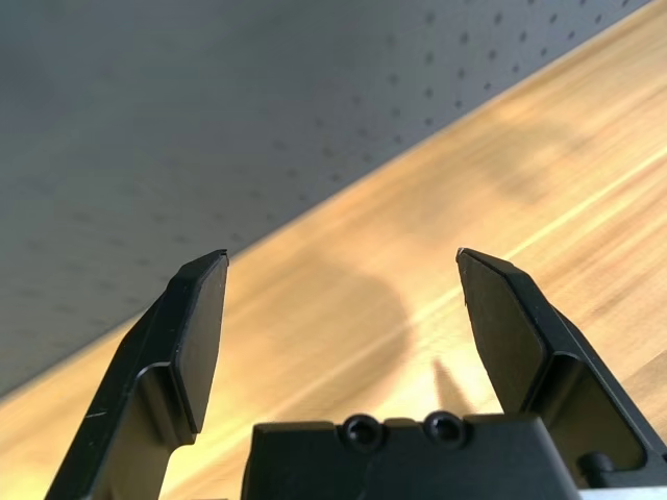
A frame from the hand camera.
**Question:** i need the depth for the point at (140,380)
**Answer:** Approx. 0.074 m

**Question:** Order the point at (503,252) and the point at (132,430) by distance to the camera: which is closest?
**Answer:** The point at (132,430)

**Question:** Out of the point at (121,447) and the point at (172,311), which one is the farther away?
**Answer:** The point at (172,311)

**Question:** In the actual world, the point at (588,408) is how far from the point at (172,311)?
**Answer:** Approx. 0.085 m

